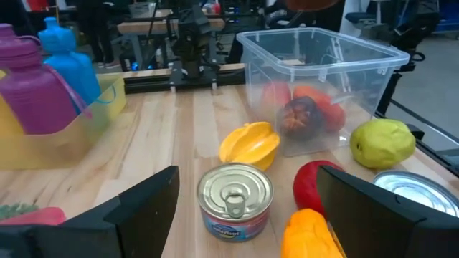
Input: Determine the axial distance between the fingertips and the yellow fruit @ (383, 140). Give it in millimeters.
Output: 186mm
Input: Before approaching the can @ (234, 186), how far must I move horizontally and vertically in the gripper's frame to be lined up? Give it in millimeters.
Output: 6mm left, then 93mm down
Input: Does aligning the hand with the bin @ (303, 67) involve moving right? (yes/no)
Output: yes
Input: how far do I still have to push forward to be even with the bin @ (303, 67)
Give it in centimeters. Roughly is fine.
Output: 20cm
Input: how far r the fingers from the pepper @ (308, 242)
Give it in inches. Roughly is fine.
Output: 5in
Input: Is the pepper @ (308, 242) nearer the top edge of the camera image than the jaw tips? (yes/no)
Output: no
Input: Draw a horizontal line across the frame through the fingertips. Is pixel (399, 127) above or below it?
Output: above
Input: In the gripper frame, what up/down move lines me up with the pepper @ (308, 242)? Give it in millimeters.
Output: 103mm down
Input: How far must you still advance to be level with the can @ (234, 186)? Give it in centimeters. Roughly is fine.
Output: 13cm
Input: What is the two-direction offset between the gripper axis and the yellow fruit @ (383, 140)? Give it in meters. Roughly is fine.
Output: 0.19m right, then 0.06m down
